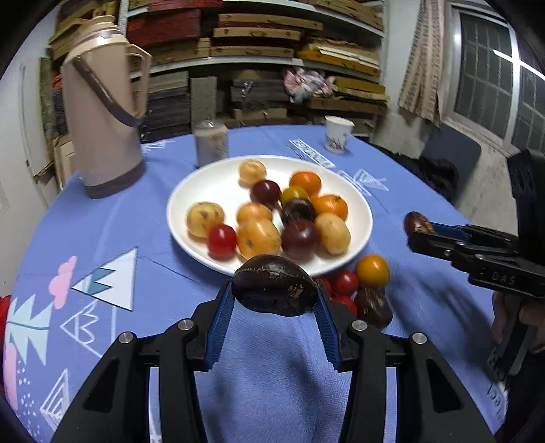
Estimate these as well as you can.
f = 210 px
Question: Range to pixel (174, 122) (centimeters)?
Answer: About 109.8 cm from the camera.

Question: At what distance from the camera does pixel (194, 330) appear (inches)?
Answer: That's 2.8 in.

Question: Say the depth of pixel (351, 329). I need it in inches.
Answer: 2.9 in or so.

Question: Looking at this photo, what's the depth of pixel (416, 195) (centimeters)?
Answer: 36.3 cm or so.

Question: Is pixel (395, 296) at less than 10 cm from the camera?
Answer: No

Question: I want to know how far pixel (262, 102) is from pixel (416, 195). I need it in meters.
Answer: About 1.182 m apart.

